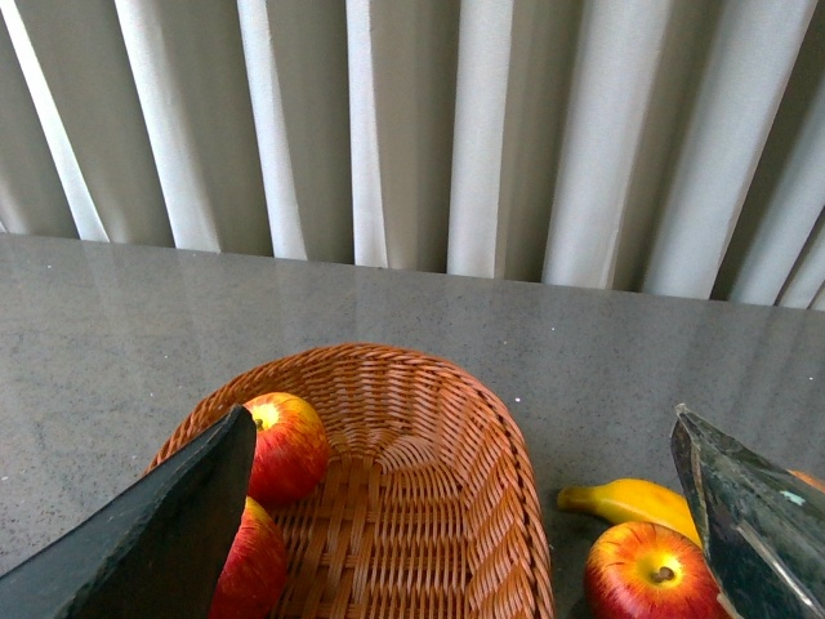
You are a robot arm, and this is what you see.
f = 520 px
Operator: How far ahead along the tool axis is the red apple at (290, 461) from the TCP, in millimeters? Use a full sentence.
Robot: The red apple at (290, 461) lies ahead of the gripper tips, along the gripper axis, by 152 mm.
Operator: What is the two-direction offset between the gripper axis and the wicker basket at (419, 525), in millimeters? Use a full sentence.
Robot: To center the wicker basket at (419, 525) on the tool axis, the gripper moves 3 mm to the left and 219 mm down.
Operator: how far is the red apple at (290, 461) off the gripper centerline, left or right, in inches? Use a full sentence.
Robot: In the left-right direction, the red apple at (290, 461) is displaced from the claw by 3 in to the left.
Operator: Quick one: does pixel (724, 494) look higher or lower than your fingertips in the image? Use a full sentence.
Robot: In the image, pixel (724, 494) appears lower than the fingertips.
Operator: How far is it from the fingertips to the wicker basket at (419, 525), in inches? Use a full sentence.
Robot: The wicker basket at (419, 525) lies roughly 10 in from the fingertips.
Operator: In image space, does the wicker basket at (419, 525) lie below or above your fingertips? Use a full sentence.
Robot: In the image, the wicker basket at (419, 525) is below the fingertips.
